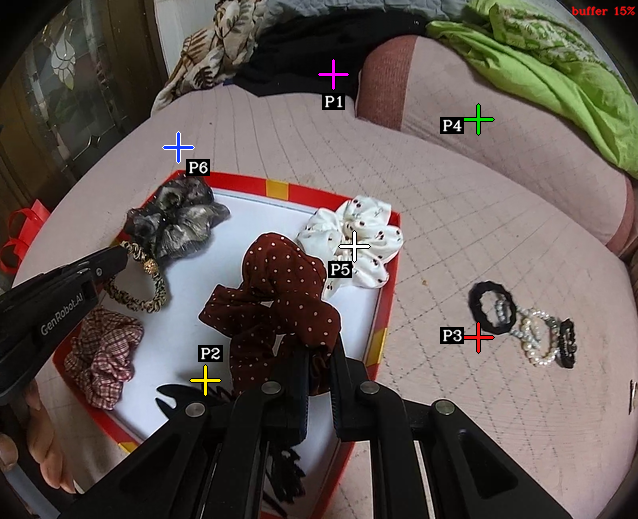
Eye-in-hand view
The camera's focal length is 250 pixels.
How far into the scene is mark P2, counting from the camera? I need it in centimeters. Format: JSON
{"value_cm": 15.5}
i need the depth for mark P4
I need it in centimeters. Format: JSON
{"value_cm": 30.6}
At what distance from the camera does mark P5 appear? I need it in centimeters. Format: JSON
{"value_cm": 17.9}
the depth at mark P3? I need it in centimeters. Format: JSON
{"value_cm": 18.0}
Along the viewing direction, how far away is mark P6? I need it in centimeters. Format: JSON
{"value_cm": 33.6}
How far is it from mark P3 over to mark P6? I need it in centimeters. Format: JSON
{"value_cm": 50.1}
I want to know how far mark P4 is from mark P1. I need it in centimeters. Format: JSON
{"value_cm": 31.8}
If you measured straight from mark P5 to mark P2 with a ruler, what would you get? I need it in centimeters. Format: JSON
{"value_cm": 14.9}
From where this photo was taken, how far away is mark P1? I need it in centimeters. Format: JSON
{"value_cm": 40.3}
